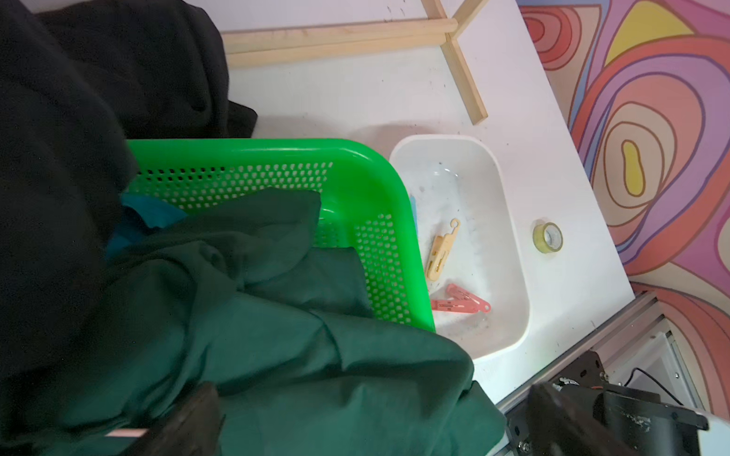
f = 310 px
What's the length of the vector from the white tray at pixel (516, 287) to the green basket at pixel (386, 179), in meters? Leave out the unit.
0.219

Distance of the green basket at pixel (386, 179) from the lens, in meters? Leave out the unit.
0.305

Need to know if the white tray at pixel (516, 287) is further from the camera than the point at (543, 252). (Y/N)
N

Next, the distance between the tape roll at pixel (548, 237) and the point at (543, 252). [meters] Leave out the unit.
0.024

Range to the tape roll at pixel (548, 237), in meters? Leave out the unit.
0.487

